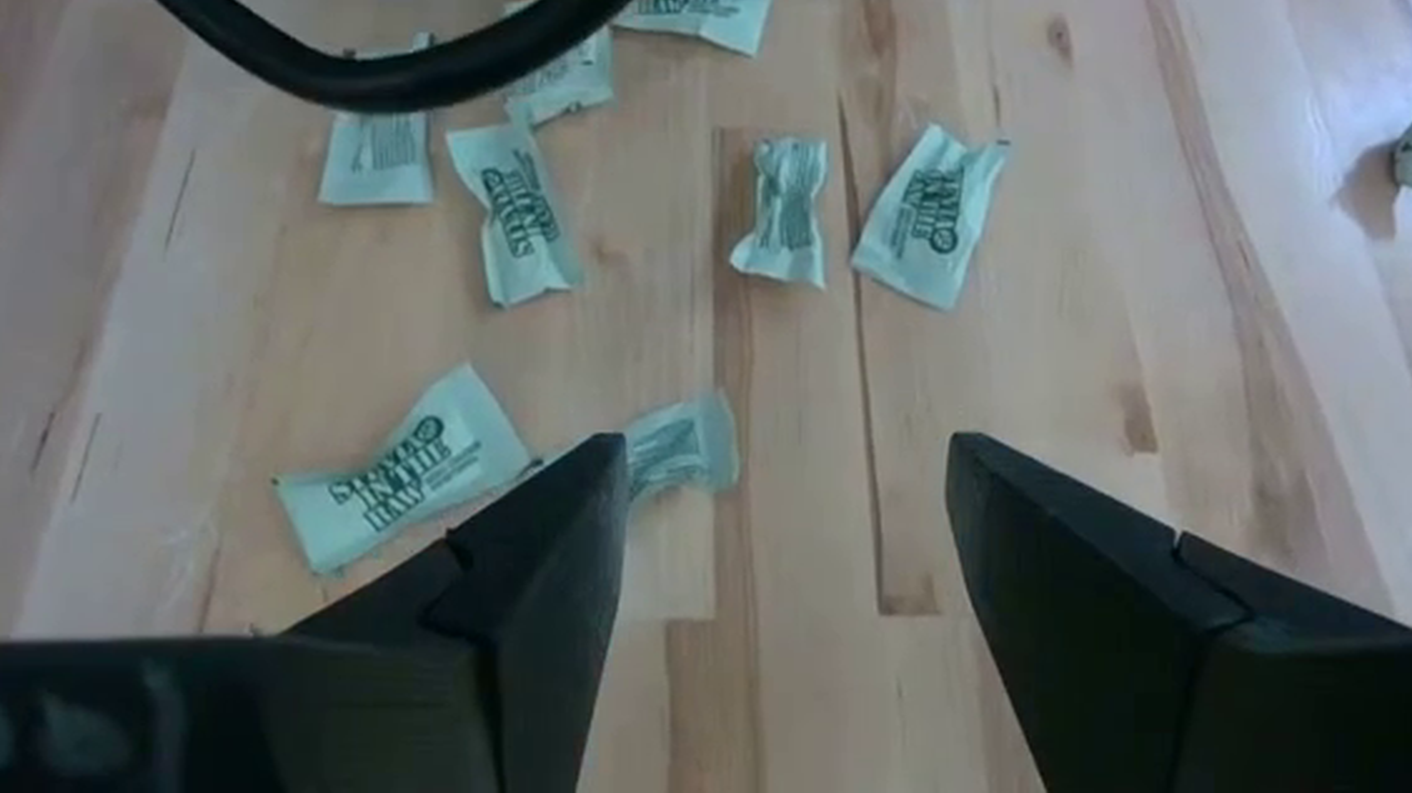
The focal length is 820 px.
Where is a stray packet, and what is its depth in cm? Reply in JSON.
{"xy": [451, 451], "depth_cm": 22.4}
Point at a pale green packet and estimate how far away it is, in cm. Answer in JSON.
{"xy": [709, 6], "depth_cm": 28.2}
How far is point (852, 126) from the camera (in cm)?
27.4
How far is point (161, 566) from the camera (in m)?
0.210
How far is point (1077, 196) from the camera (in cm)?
26.9
